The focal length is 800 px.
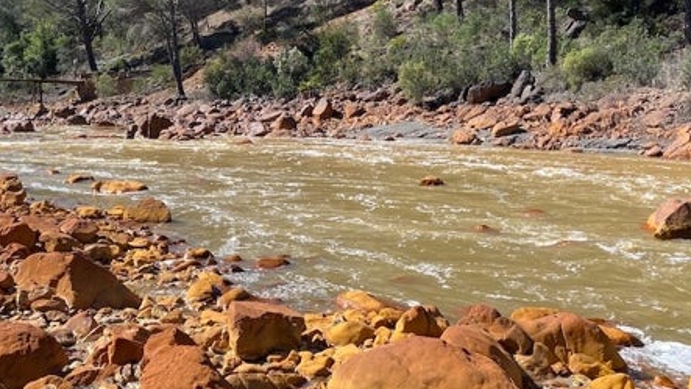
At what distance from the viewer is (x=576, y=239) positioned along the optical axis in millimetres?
8253

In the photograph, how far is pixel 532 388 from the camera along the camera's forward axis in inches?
173

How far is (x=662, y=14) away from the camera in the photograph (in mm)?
23920

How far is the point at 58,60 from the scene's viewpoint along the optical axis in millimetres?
43425

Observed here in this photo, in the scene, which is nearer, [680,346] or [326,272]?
[680,346]

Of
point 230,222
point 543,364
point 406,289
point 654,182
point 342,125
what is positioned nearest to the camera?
point 543,364

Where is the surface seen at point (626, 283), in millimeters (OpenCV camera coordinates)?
(2278, 721, 6737)

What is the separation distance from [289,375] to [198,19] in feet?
135

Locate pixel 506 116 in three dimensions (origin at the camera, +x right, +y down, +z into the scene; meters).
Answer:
(3.74, -1.84, 19.02)

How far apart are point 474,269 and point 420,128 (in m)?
12.8

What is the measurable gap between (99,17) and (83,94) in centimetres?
969

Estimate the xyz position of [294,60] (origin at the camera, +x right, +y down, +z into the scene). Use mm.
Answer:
(-1937, -5025, 29627)

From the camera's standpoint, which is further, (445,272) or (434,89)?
(434,89)

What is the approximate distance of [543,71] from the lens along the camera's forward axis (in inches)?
826

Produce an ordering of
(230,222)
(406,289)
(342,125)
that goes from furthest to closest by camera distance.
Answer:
(342,125) → (230,222) → (406,289)

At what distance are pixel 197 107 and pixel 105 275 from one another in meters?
23.3

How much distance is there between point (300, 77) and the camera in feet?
95.6

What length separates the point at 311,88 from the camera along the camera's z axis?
91.6 feet

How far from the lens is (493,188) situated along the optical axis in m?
11.5

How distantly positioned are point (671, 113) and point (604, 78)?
10.0ft

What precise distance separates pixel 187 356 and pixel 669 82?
16.5 metres

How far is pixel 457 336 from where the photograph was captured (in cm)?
459

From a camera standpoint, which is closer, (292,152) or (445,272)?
(445,272)
